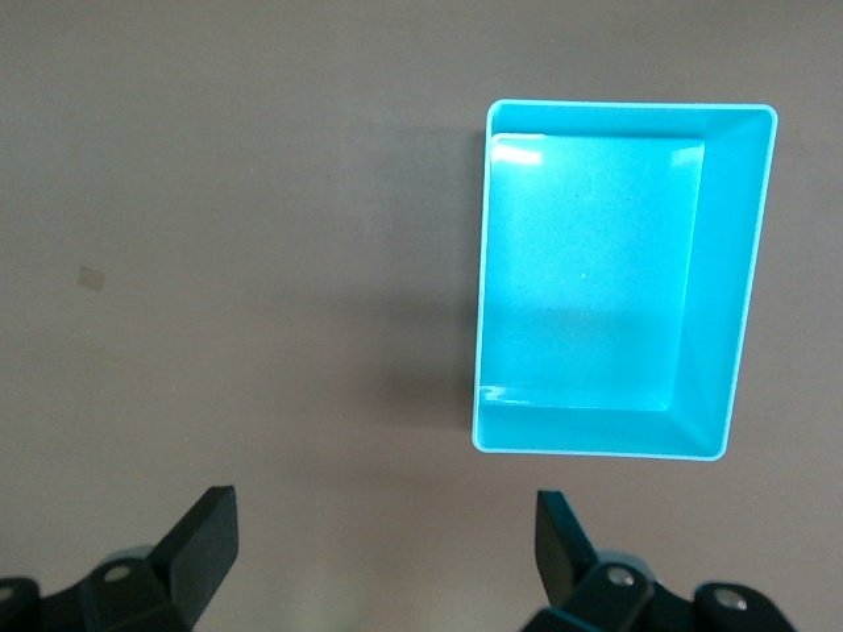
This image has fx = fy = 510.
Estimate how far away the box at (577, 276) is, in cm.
47.6
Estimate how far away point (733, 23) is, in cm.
49.7
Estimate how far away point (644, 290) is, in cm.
54.9
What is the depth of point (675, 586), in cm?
61.4
